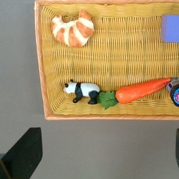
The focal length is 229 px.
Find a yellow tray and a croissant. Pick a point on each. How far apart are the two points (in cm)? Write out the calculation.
Yellow tray: at (121, 2), depth ≈ 51.3 cm
Croissant: at (73, 29), depth ≈ 53.2 cm
Gap in the image plane ≈ 12.7 cm
Depth gap = 53.2 − 51.3 = 1.9 cm
Total distance = √(gap in the image plane² + depth gap²) = √(12.7² + 1.9²) = 12.8 cm
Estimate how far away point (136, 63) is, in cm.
58.6
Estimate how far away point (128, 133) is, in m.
0.616
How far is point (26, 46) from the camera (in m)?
0.587
